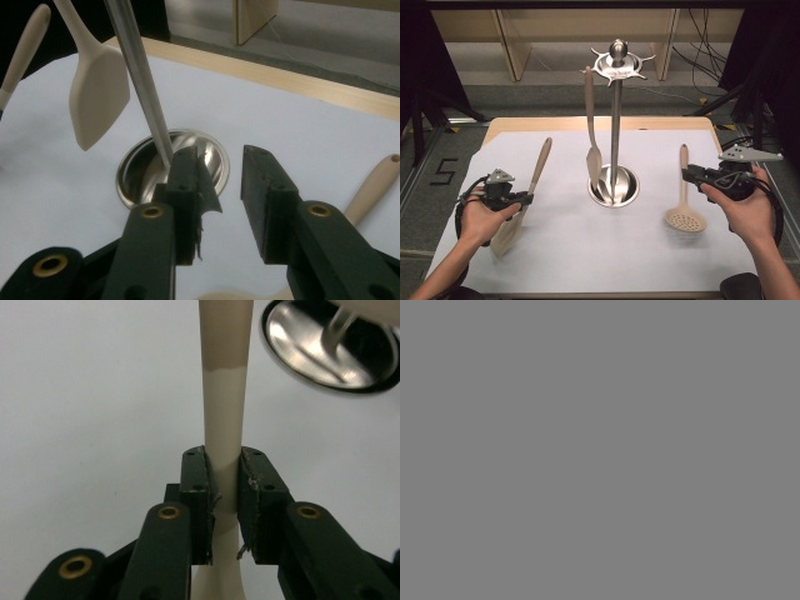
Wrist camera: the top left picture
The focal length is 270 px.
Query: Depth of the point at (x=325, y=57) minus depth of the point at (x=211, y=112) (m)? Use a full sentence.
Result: The point at (x=325, y=57) is farther from the camera than the point at (x=211, y=112) by 1.228 m.
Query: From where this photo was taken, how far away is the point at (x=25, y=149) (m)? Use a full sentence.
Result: The point at (x=25, y=149) sits 0.416 m from the camera.
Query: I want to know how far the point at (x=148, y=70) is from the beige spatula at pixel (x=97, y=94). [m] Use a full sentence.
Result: The real-world distance between the point at (x=148, y=70) and the beige spatula at pixel (x=97, y=94) is approximately 0.058 m.
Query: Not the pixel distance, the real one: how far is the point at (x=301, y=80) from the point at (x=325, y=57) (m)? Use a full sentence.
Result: A straight line from the point at (x=301, y=80) to the point at (x=325, y=57) would be 1.375 m long.
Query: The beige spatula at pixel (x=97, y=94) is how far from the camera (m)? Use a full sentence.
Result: The beige spatula at pixel (x=97, y=94) sits 0.263 m from the camera.
